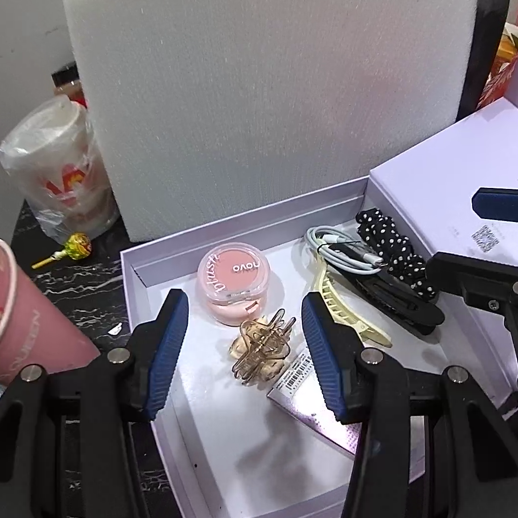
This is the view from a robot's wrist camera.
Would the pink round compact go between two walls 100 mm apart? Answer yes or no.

yes

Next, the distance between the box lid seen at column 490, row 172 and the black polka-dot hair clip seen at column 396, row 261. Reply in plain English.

The estimated distance from the black polka-dot hair clip seen at column 396, row 261 to the box lid is 129 mm.

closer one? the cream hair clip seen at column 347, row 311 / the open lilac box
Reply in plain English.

Looking at the cream hair clip seen at column 347, row 311 and the open lilac box, what sits nearer the lens is the cream hair clip.

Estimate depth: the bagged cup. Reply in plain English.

As far as I can tell, the bagged cup is 235 mm from the camera.

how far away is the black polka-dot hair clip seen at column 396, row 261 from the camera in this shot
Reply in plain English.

The camera depth at the black polka-dot hair clip seen at column 396, row 261 is 203 mm.

